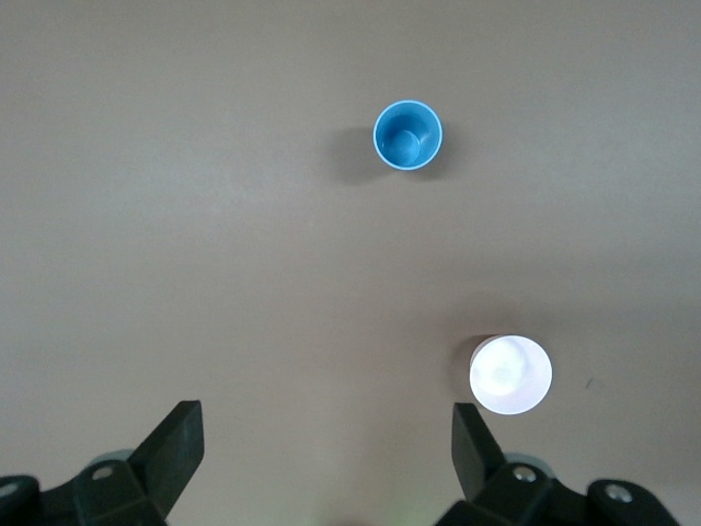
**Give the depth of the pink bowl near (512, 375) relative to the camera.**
roughly 63.3 cm

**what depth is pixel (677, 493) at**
roughly 66.6 cm

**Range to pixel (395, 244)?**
roughly 62.6 cm

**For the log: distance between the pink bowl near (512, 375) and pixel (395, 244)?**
roughly 26.2 cm

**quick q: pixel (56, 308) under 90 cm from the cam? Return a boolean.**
true

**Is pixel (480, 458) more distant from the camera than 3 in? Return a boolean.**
true

